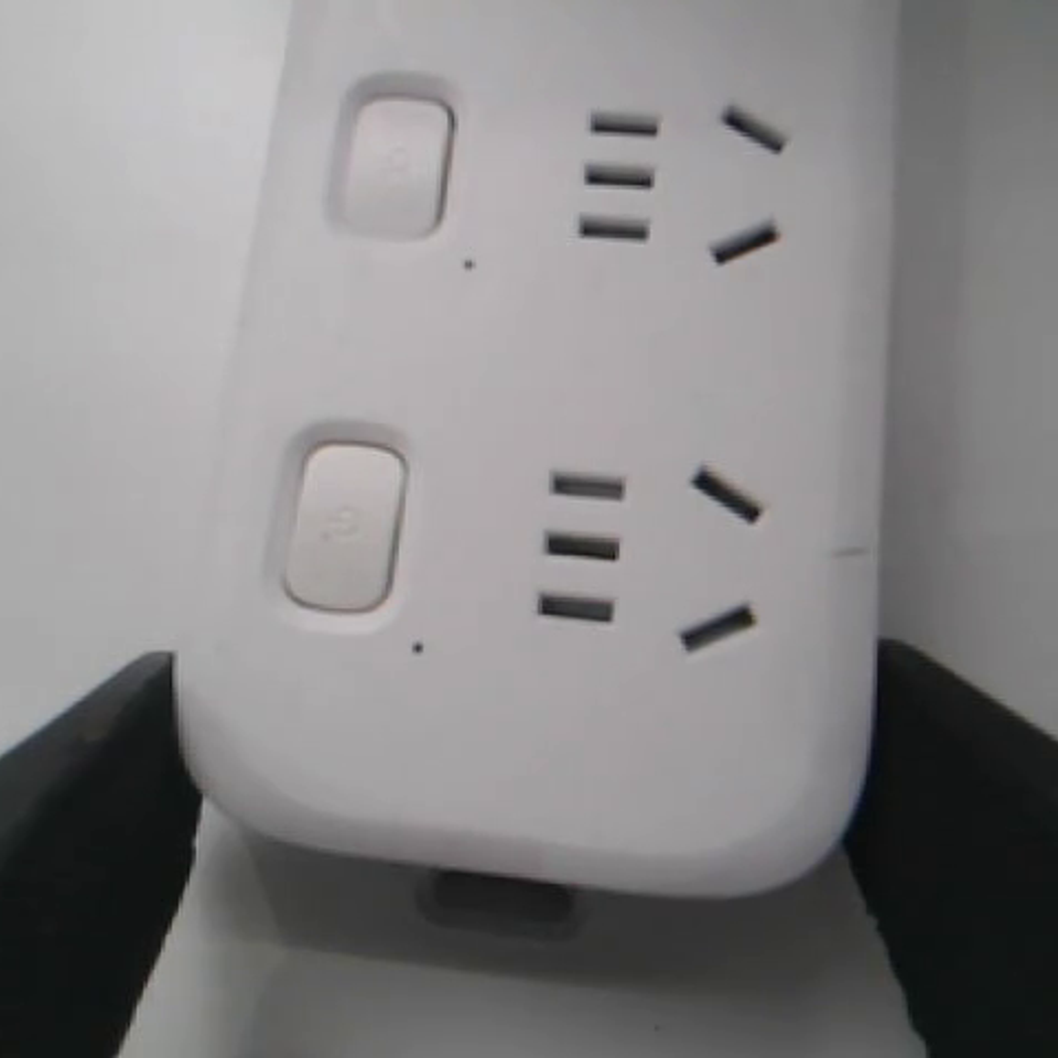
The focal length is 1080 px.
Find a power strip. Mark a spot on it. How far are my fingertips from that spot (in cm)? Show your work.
Where the fingertips would meet: at (524, 769), depth ≈ 12.0 cm
Power strip: at (536, 600), depth ≈ 10.9 cm
Forward = object depth − fingertip depth = 10.9 − 12.0 = -1.1 cm
Right of the fingertips ≈ 0.1 cm
Down from the fingertips ≈ -2.0 cm
Straight-line distance = √(forward² + right² + down²) = √((-1.1)² + 0.1² + (-2.0)²) = 2.3 cm
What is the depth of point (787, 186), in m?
0.119
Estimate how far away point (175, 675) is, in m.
0.114
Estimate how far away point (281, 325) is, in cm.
12.1
